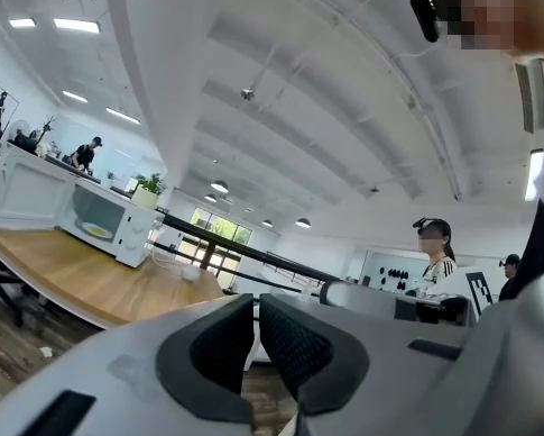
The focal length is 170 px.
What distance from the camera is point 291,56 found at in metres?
1.941

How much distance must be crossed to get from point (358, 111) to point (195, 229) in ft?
10.645

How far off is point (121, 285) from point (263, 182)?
538.2 cm

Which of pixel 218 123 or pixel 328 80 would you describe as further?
pixel 218 123

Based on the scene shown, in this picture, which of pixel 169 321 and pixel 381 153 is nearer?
pixel 169 321

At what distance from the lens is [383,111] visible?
7.885ft

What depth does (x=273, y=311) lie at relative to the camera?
97mm

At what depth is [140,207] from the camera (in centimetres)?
57.4

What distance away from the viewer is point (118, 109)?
2.879m

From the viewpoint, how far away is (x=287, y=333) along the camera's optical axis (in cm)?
8.3

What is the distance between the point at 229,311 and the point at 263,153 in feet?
15.583

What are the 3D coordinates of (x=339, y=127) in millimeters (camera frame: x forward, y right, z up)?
(3051, 1356, 1761)

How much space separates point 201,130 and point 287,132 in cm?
228.6

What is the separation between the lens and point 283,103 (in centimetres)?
289.7

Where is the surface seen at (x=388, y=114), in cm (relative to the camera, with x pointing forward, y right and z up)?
(239.8, 204.8, 175.0)

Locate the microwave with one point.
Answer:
(90, 220)

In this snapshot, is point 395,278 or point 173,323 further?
point 395,278

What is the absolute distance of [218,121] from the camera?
12.101 feet
